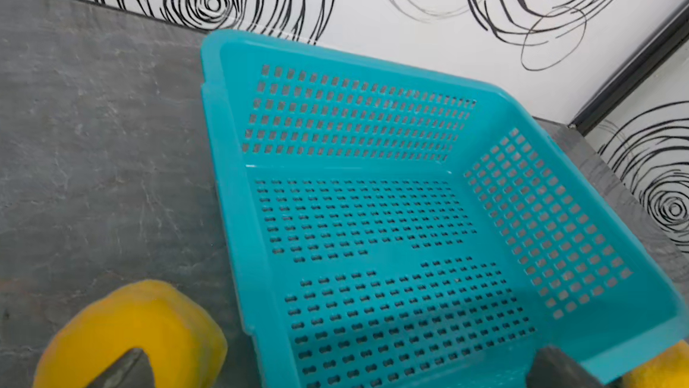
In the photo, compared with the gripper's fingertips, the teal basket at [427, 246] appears higher.
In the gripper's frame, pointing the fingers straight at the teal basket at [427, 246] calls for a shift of 9 centimeters right and 17 centimeters down.
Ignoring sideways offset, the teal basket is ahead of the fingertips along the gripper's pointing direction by 24 centimeters.
